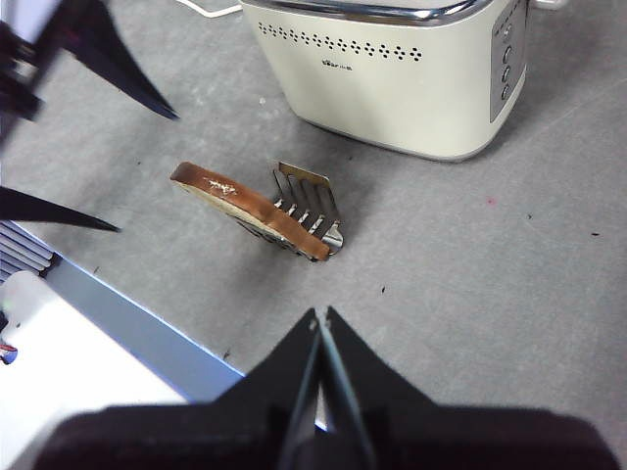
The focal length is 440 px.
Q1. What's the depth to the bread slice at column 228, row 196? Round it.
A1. 31 centimetres

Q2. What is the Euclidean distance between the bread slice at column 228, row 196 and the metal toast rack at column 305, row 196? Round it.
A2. 17 centimetres

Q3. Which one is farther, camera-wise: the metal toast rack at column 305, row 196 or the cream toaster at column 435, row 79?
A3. The metal toast rack

